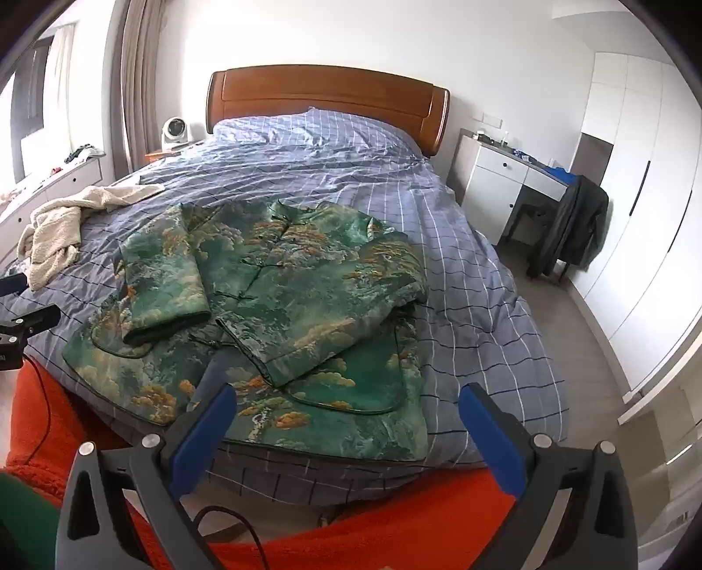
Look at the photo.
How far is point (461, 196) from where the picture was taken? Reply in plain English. The camera sees point (461, 196) at a depth of 169 cm.
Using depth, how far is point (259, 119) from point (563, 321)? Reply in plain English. A straight line from point (259, 119) to point (563, 321) would be 254 cm long.
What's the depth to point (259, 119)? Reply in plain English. Measured from the camera, point (259, 119) is 146 cm away.
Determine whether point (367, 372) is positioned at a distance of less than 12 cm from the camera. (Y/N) N
